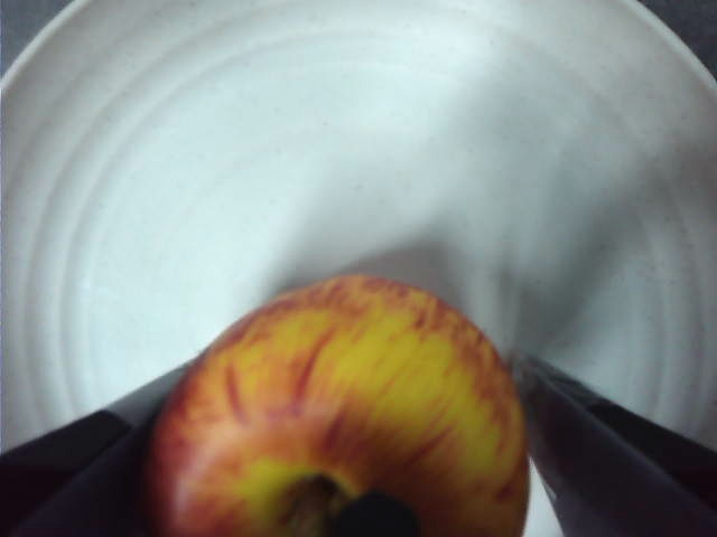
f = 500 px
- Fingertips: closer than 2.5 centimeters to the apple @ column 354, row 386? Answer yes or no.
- No.
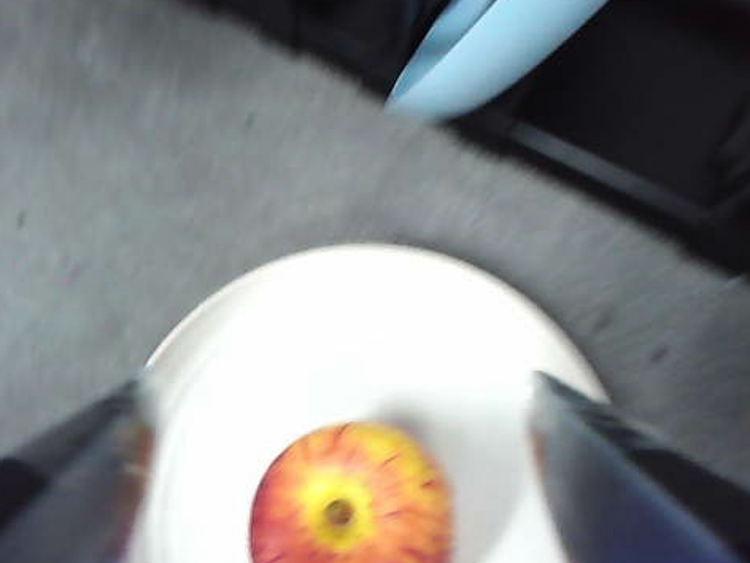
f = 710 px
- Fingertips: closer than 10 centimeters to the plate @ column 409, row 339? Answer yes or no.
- No.
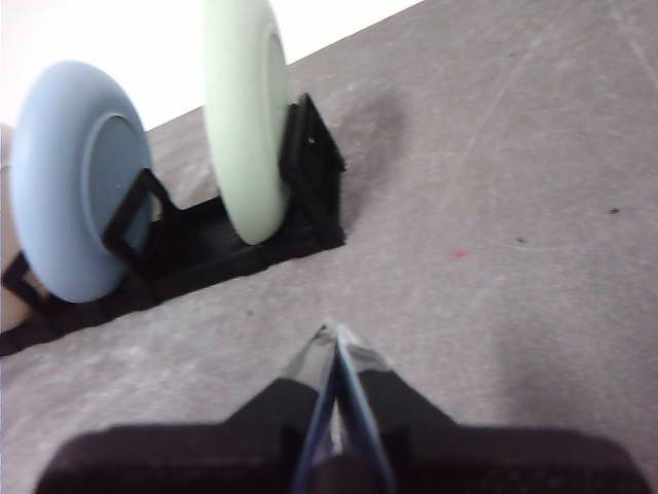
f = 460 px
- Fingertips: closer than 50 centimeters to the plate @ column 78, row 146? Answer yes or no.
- Yes.
